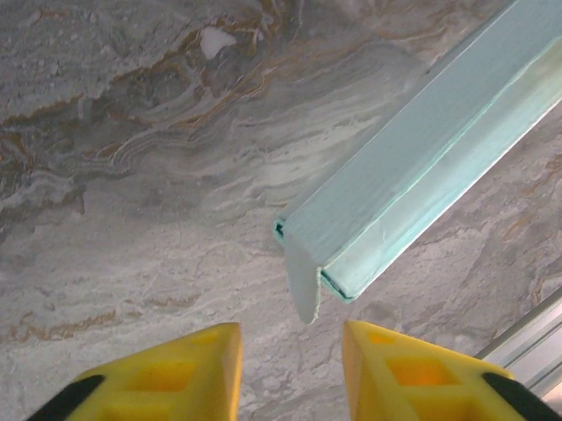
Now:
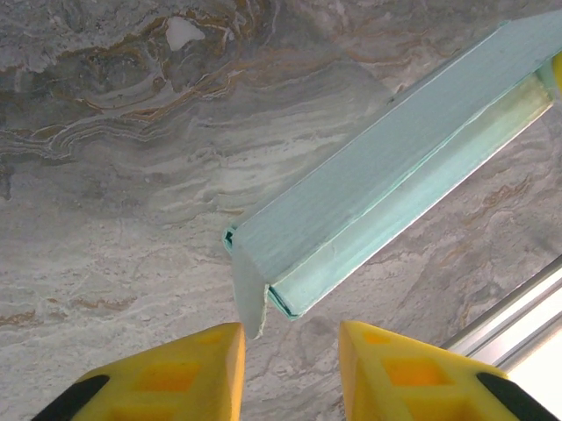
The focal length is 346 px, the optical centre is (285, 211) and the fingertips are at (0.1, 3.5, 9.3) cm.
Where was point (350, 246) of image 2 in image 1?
[399, 225]
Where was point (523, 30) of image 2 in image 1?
out of view
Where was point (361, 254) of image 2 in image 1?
[410, 233]
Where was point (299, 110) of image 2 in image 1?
[335, 98]
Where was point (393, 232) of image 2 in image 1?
[441, 208]
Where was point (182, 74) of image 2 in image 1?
[219, 79]
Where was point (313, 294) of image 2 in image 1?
[365, 276]
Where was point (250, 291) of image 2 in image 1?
[303, 278]
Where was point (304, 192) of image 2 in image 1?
[347, 177]
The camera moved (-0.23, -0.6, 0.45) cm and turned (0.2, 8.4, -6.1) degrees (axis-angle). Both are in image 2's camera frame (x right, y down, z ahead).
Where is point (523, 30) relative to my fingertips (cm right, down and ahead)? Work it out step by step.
Match in image 1: out of view, so can't triangulate
Depth by eye: about 13.6 cm
Right of the camera: about 9.5 cm
Down from the camera: about -7.2 cm
Offset = (right, down, depth) - fingertips = (9.5, -7.2, 13.6) - (0.1, 3.5, 9.3) = (9.4, -10.7, 4.3) cm
Between the fingers? no
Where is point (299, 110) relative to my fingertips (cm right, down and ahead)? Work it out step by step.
Match in image 1: (335, 98)
Lens distortion: small
With the camera's turn undone = (335, 98) rotated by (-0.2, -8.4, 6.1) degrees = (295, 104)
Parallax in y = 104 - 110 = -6 px, too small to triangulate
Depth by eye: about 22.8 cm
Right of the camera = (x - centre x) * depth / focal length = (299 - 285) * 22.8 / 346 = 0.9 cm
Down from the camera = (y - centre y) * depth / focal length = (110 - 211) * 22.8 / 346 = -6.7 cm
Offset = (right, down, depth) - fingertips = (0.9, -6.7, 22.8) - (0.1, 3.5, 9.3) = (0.8, -10.2, 13.5) cm
Between the fingers? no
